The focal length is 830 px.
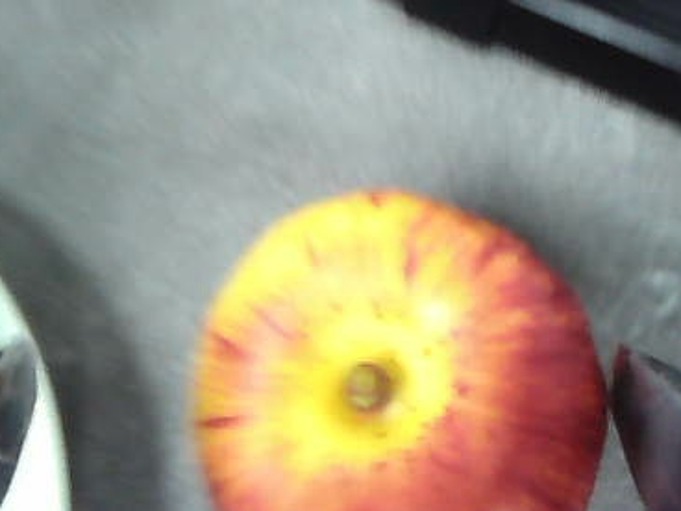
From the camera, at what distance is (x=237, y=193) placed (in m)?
0.204

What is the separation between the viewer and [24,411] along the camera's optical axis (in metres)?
0.126

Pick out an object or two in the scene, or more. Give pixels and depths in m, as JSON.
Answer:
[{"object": "apple", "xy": [406, 395], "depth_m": 0.125}]

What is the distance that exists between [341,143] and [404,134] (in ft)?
0.052

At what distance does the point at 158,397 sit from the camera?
191mm

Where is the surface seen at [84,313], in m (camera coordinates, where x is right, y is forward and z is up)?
(-0.061, 0.198, -0.014)

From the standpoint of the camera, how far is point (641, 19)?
0.203 meters

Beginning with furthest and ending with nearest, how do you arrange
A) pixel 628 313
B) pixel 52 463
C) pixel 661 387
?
pixel 628 313, pixel 52 463, pixel 661 387

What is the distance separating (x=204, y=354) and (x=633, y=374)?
67mm

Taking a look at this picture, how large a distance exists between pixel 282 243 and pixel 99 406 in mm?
81

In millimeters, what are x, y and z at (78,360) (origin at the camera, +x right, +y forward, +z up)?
(-61, 195, -24)

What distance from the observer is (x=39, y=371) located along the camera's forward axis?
15.5cm

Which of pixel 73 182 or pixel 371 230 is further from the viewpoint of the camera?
pixel 73 182

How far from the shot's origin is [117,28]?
0.221 metres

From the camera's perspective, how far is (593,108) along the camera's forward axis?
205mm

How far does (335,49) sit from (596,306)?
0.091 meters

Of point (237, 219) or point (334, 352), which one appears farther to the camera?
point (237, 219)

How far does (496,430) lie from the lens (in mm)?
121
